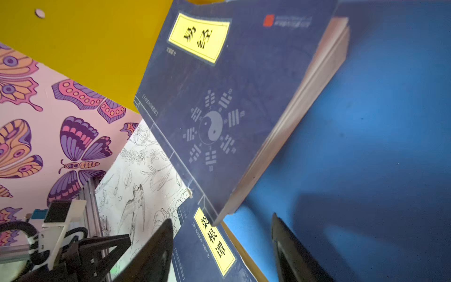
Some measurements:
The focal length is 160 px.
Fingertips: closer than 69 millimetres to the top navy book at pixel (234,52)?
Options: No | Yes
No
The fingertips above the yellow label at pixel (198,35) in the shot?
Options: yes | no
no
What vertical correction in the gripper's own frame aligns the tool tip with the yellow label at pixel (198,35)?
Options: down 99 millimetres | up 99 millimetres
up 99 millimetres
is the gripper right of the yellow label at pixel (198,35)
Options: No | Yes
Yes
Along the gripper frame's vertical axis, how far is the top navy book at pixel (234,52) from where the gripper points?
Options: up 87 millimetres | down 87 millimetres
up 87 millimetres
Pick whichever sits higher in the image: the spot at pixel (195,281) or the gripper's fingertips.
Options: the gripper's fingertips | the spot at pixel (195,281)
the gripper's fingertips
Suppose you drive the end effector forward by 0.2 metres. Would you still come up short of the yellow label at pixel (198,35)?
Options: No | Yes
No
